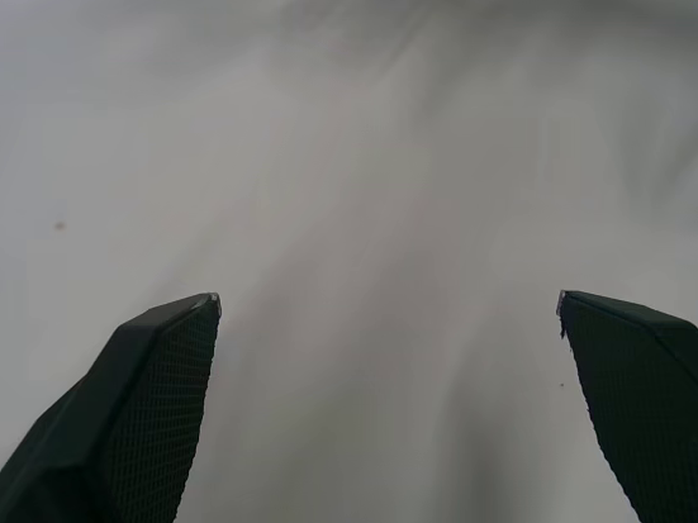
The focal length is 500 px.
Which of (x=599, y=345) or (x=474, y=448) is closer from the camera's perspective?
(x=599, y=345)

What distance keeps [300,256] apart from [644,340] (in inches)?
4.74

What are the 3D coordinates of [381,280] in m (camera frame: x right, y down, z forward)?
(0.011, 0.007, 0.173)

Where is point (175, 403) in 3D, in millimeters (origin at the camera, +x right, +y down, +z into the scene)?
(-27, 22, 76)

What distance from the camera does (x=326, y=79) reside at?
0.227 metres

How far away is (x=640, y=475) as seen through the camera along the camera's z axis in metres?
0.074

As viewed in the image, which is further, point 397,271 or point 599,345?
point 397,271

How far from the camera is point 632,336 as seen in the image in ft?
0.256

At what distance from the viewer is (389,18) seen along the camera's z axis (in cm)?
25.1

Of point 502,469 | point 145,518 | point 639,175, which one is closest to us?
point 145,518

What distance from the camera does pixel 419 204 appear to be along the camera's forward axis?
192 mm

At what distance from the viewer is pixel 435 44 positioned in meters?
0.242

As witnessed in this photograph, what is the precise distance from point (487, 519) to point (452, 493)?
1.1 cm

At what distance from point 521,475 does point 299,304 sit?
0.274 ft

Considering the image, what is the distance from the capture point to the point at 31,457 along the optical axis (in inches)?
2.24

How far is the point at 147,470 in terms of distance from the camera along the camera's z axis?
66mm

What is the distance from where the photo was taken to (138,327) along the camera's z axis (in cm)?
7.6

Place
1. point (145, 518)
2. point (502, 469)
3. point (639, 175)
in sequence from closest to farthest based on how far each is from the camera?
point (145, 518) → point (502, 469) → point (639, 175)

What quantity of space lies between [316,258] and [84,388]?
0.381ft

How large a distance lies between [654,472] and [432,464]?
0.255 feet

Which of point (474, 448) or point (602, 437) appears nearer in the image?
point (602, 437)

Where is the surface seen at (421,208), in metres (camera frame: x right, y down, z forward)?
(0.028, -0.020, 0.191)

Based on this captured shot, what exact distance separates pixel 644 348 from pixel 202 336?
0.246 ft
